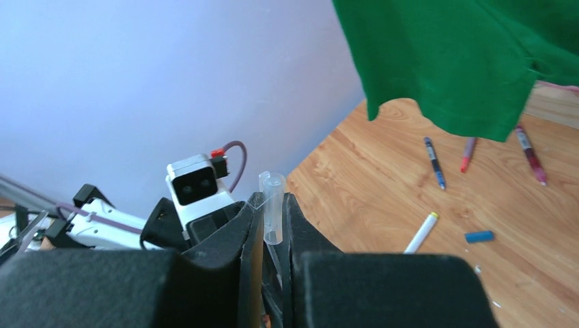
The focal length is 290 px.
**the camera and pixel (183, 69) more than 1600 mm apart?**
no

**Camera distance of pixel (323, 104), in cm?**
about 77.2 cm

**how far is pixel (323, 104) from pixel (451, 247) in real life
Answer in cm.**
about 47.7 cm

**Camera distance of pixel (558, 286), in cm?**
about 30.4 cm

